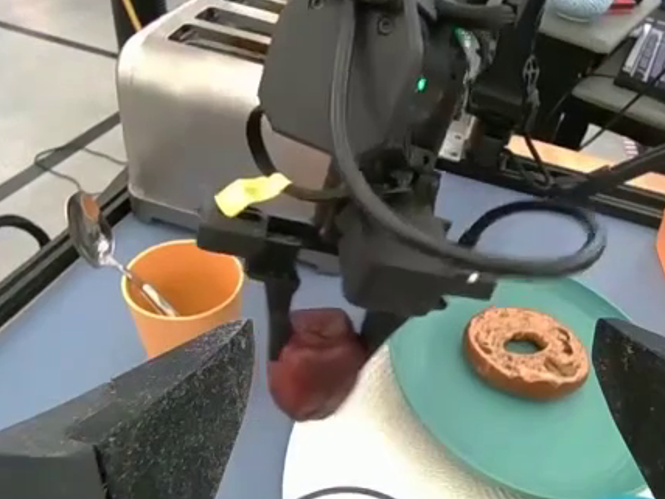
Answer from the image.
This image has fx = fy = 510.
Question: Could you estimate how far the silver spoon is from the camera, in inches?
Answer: 12.2 inches

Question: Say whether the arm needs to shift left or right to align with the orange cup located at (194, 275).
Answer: left

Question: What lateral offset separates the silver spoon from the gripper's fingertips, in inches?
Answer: left: 7.7 inches

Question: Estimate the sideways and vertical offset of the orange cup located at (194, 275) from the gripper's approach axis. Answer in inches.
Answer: left: 6.3 inches, then down: 3.5 inches

